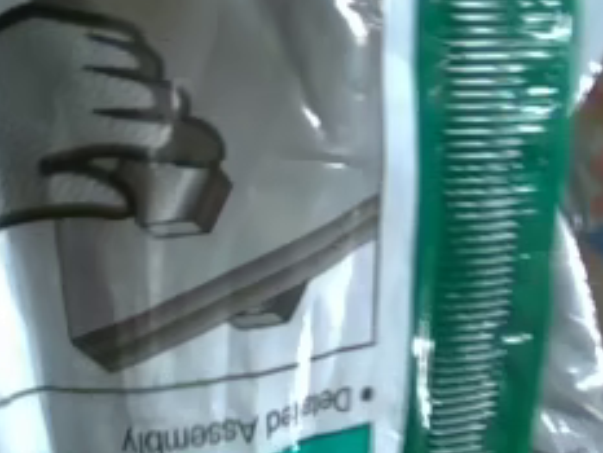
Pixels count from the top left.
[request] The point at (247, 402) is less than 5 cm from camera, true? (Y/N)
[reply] N
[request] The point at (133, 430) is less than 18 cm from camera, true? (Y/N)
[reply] Y
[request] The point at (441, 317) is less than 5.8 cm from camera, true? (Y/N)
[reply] N
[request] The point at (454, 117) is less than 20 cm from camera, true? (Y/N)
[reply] Y
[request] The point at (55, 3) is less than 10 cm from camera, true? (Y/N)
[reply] Y
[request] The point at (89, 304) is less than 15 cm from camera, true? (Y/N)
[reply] Y
